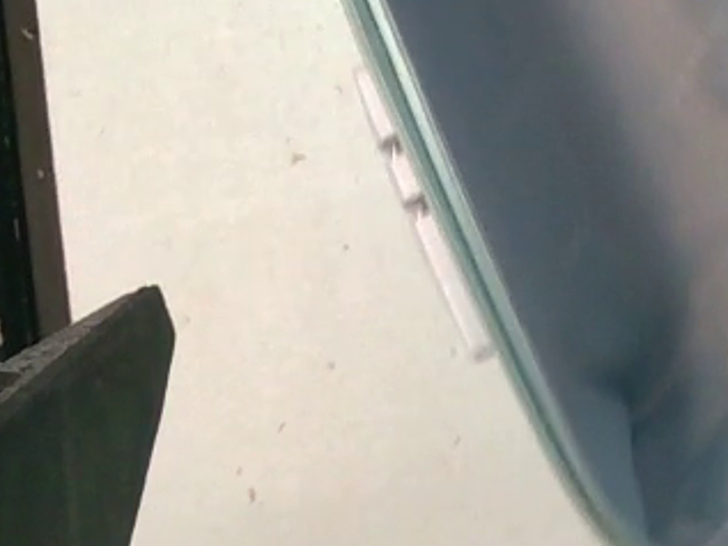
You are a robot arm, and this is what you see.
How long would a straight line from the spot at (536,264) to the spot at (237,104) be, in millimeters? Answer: ~122 millimeters
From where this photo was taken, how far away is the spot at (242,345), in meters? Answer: 0.357 meters.
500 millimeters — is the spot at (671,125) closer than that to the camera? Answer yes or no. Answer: yes
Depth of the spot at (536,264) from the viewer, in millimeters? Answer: I'd estimate 327 millimeters.
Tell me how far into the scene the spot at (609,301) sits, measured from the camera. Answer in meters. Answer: Its depth is about 0.327 meters.
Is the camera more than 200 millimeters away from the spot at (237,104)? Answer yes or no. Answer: yes
